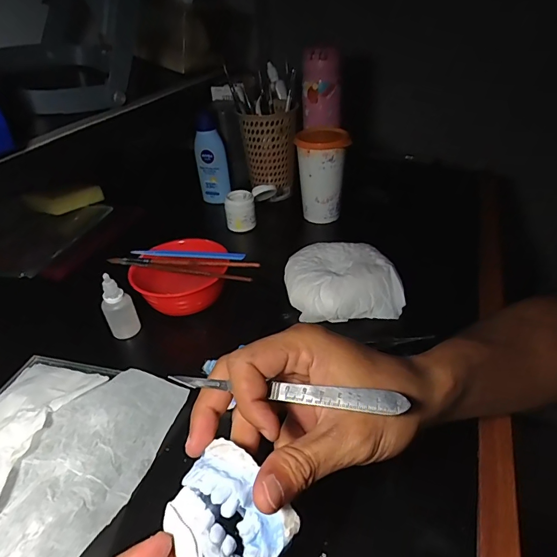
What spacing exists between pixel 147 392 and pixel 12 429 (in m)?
0.105

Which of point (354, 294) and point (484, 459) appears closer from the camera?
point (484, 459)

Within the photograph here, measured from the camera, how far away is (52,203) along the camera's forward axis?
0.660 meters

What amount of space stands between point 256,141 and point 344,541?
1.736 ft

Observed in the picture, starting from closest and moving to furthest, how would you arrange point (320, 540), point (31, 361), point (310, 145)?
point (320, 540) < point (31, 361) < point (310, 145)

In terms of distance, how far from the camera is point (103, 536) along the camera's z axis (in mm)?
271

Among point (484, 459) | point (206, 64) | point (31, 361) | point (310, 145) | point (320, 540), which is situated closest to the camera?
point (320, 540)

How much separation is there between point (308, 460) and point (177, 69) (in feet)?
2.205

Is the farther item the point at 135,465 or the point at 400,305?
the point at 400,305

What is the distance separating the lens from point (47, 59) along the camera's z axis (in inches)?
23.88

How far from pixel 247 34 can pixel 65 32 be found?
0.483 metres

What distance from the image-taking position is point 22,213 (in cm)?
64.1

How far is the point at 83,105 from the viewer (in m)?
0.511

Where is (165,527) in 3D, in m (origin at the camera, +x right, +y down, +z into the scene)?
(-0.053, 0.117, 0.191)

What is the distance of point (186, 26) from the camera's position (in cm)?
64.8

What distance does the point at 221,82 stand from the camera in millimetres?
681

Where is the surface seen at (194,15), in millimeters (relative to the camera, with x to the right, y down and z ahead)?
(-136, -424, 653)

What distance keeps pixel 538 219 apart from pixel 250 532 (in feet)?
2.735

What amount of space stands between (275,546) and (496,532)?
161mm

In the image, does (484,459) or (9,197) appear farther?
(9,197)

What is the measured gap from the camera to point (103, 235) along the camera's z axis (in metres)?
0.726

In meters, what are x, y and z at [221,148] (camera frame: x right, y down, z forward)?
(-0.090, -0.205, 0.640)

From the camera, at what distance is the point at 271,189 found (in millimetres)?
602
